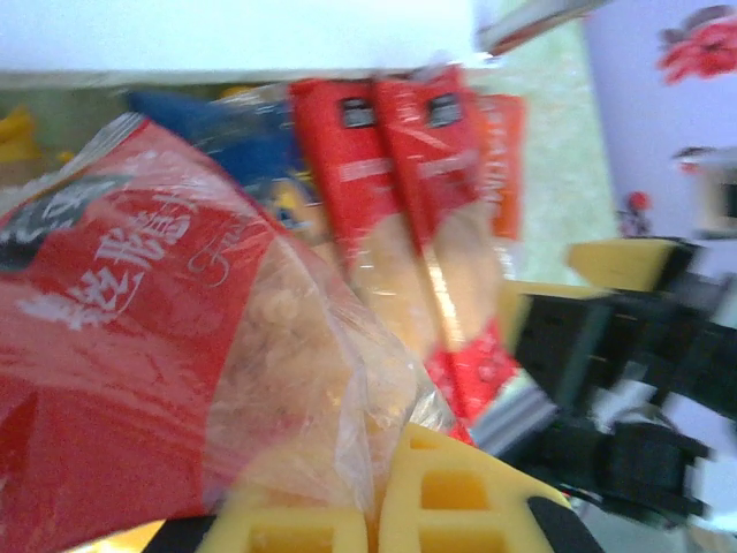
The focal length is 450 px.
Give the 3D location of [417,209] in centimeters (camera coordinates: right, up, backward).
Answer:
(3.6, 5.0, -33.6)

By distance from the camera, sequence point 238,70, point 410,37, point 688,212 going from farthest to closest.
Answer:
point 688,212, point 410,37, point 238,70

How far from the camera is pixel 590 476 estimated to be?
0.443 meters

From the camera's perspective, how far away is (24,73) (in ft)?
0.636

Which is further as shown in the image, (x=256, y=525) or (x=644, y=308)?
(x=644, y=308)

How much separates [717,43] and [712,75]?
37 mm

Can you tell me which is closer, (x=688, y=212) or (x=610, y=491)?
(x=610, y=491)

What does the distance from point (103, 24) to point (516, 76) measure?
0.456 metres

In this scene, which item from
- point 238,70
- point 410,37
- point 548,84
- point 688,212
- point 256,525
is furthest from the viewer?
point 688,212

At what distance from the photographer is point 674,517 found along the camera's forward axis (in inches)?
15.06

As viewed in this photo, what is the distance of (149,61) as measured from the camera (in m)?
0.224

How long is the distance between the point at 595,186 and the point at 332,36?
1.591 ft

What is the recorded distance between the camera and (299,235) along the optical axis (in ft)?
0.910

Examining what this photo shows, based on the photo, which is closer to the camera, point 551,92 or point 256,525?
point 256,525

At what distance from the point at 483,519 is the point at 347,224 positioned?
9.99 inches

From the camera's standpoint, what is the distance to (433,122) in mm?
324

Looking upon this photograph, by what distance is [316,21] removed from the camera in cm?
28.6

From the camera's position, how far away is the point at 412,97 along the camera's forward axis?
0.314 meters

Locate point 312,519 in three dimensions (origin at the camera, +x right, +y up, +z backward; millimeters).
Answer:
(-8, -33, -61)

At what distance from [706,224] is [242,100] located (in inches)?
9.36

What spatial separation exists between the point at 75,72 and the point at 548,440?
0.515 m

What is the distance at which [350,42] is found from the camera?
30.2 centimetres

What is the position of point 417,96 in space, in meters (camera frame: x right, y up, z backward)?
(0.034, 0.125, -0.314)
